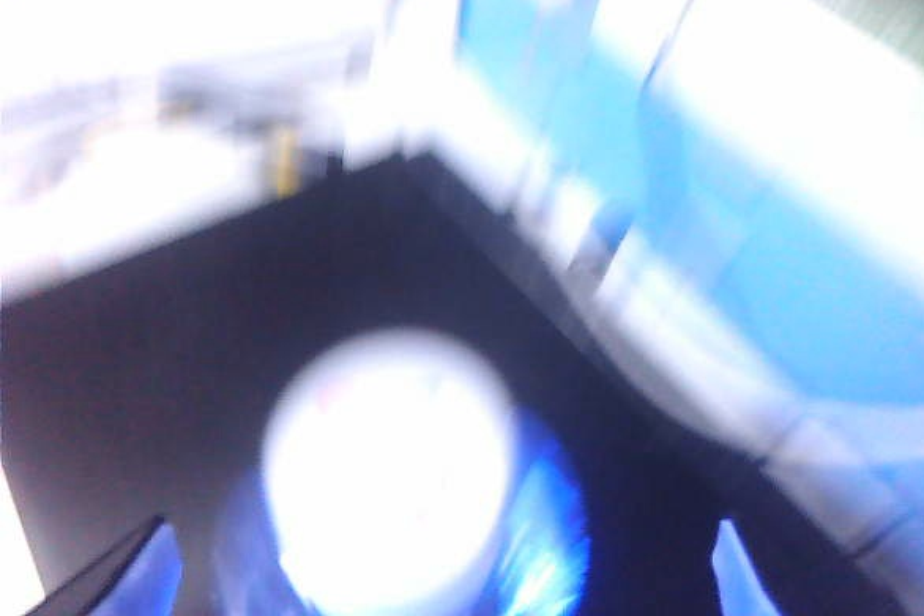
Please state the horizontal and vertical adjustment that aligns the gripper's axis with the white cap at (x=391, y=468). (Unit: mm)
Go 42mm to the left and 146mm down.
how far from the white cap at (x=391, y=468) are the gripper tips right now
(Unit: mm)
I'd put it at 201mm.
